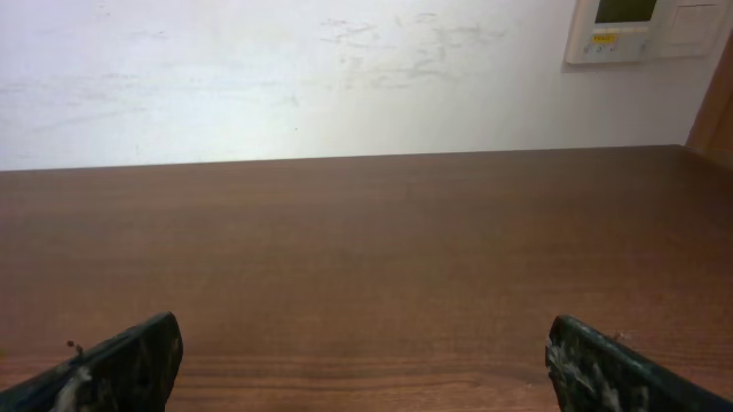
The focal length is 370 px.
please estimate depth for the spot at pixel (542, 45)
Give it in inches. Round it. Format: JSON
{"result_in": 22}
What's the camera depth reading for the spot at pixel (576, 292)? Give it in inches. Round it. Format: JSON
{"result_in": 13}
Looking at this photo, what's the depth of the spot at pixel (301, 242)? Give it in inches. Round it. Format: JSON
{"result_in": 17}
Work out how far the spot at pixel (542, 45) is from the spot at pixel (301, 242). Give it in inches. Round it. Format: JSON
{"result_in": 18}
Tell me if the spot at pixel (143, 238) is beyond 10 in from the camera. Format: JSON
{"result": true}
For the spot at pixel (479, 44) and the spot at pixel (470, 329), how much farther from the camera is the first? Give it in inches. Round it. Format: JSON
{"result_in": 9}
